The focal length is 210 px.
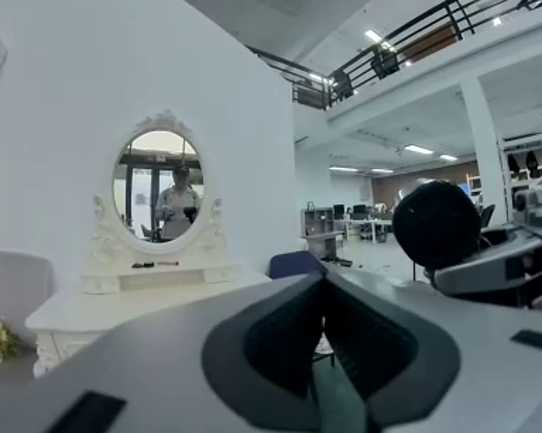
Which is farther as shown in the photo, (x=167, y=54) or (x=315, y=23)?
(x=315, y=23)

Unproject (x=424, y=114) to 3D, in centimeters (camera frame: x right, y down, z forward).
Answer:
(226.9, -145.8, 239.8)

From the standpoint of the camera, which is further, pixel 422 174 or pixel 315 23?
pixel 422 174

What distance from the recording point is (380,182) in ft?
16.72

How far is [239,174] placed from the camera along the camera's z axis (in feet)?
3.88

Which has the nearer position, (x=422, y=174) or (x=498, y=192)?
(x=498, y=192)

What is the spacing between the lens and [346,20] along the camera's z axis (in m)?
2.71

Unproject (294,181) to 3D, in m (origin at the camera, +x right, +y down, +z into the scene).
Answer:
(0.149, -0.229, 1.384)

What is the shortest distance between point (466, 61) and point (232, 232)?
267.2 cm

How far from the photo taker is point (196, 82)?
1025mm

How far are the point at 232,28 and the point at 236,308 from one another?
5623 millimetres

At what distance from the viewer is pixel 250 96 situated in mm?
1185

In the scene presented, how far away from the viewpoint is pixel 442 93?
1652mm

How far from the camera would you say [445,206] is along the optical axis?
0.13 meters

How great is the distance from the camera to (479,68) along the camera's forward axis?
111.4 centimetres

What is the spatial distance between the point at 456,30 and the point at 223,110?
2.77m

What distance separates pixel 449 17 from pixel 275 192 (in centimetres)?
296.2

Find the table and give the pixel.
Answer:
(134, 299)
